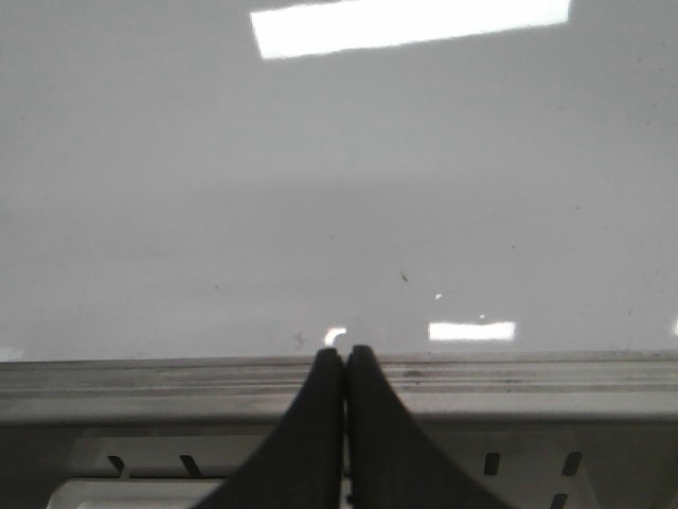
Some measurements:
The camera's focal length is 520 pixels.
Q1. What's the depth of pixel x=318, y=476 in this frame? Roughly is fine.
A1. The depth is 7 cm.

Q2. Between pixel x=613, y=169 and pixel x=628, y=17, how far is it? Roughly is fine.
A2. Around 5 cm, point to point.

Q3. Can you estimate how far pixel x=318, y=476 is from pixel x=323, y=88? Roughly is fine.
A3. My estimate is 14 cm.

